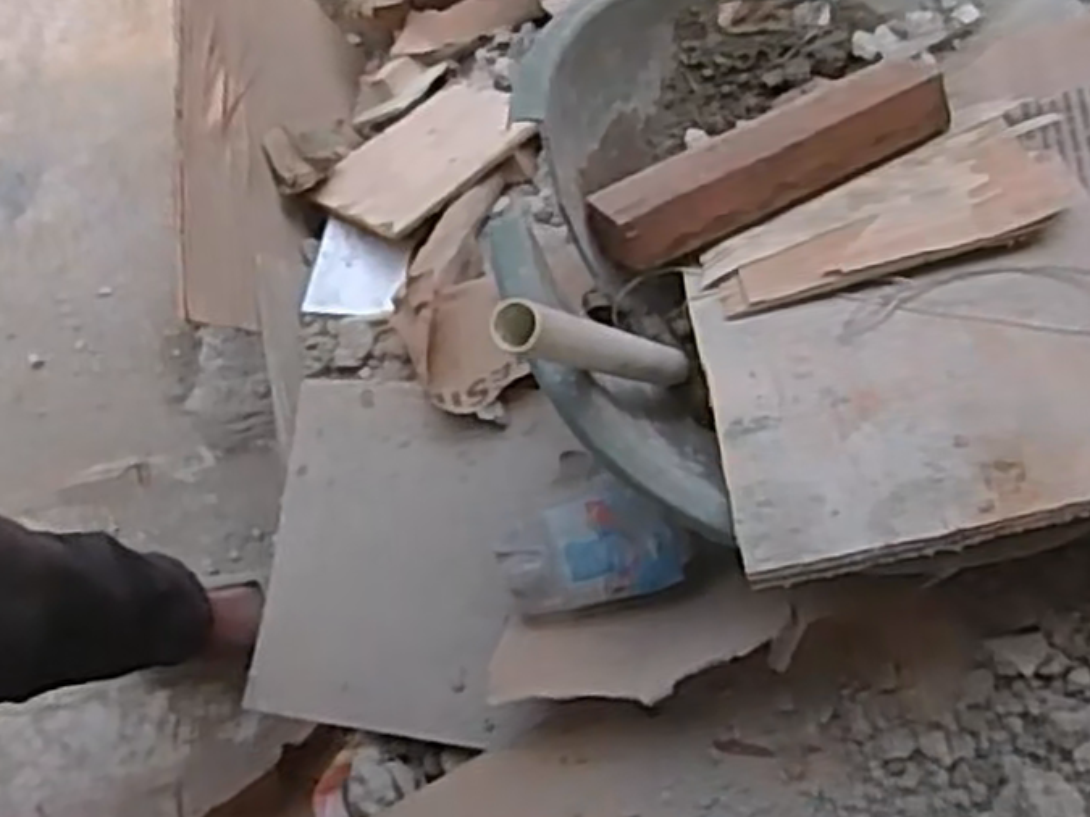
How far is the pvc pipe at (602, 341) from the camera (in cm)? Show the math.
Edges: (491, 319), (692, 377)
Actual size: about 11.3 cm
Size in pixels = sqrt((692 - 491)^2 + (377 - 319)^2) = 209 px
Focal length: about 1200 px
Distance from the camera = focal length * actual size / size in pixels = 1200 * 11.3 / 209 = 64.9 cm
